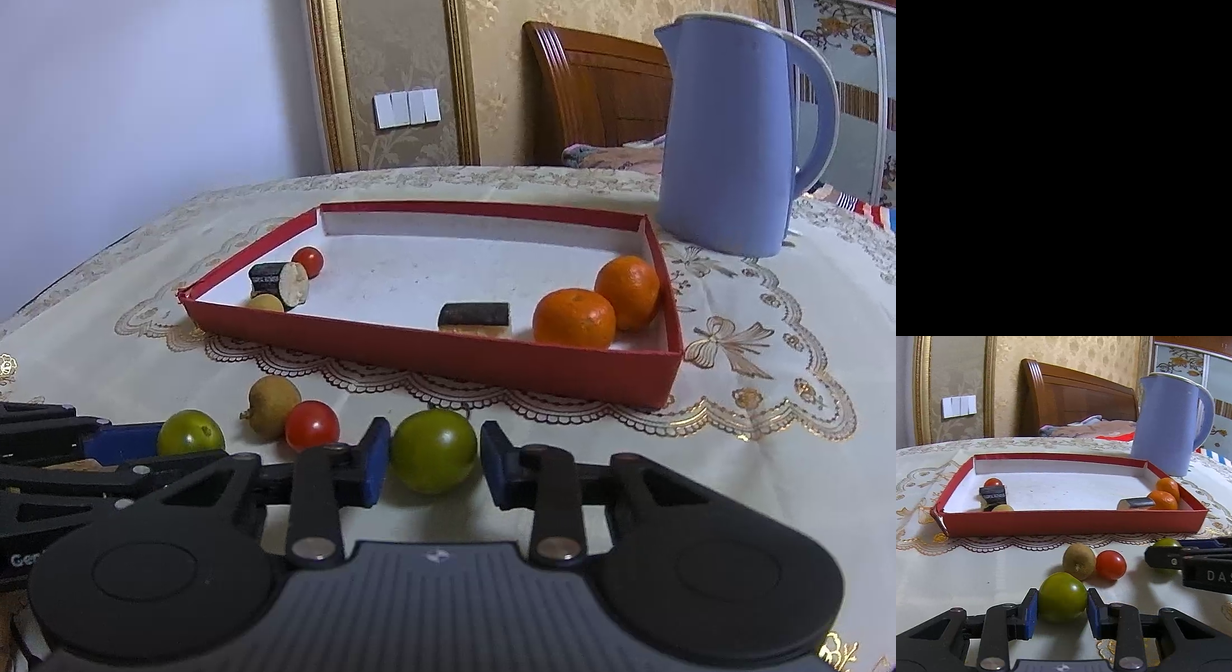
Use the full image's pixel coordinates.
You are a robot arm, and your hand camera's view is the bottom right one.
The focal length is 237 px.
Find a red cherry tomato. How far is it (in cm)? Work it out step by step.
Position in the image: (1111, 564)
Edge pixels: (1095, 564), (1127, 567)
Apparent span = √((1127 - 1095)² + (567 - 564)²) = 32 px
Real span ≈ 2.6 cm
Distance = focal length · real span / apparent span = 237 · 2.6 / 32 = 19.3 cm
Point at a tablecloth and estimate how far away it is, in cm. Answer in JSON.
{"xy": [907, 567], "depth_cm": 18.5}
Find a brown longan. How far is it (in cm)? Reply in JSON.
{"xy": [1079, 560], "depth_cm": 18.6}
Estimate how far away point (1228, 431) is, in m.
2.531
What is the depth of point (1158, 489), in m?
0.312
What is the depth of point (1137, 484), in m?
0.385
